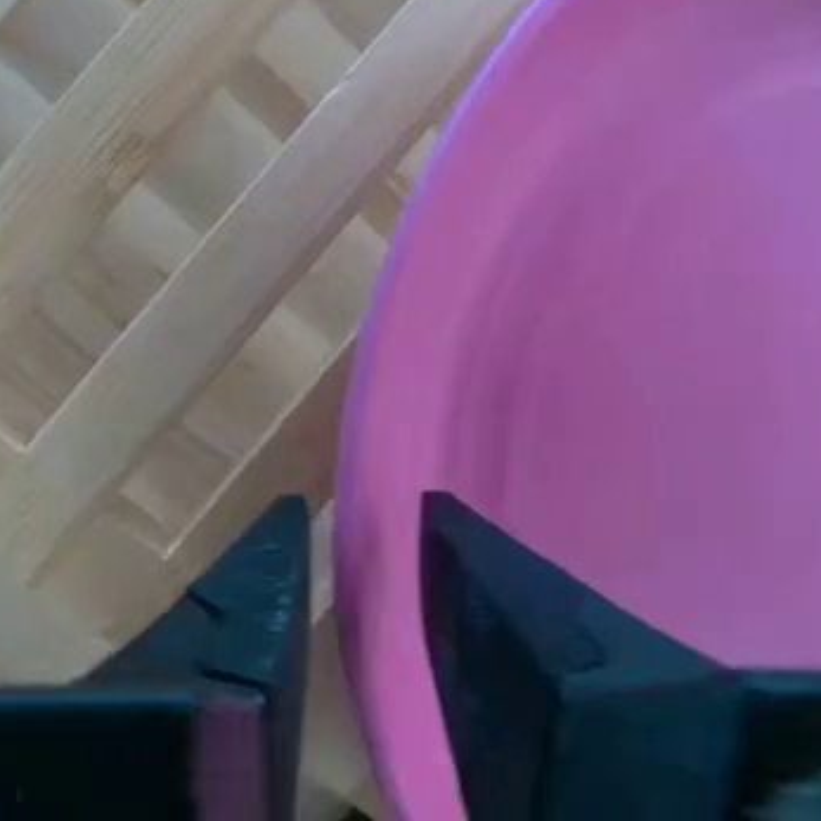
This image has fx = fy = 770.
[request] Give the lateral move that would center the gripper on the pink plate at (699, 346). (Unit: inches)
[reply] right 2.2 in
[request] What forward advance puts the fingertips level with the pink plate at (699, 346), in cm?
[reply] 2.7 cm
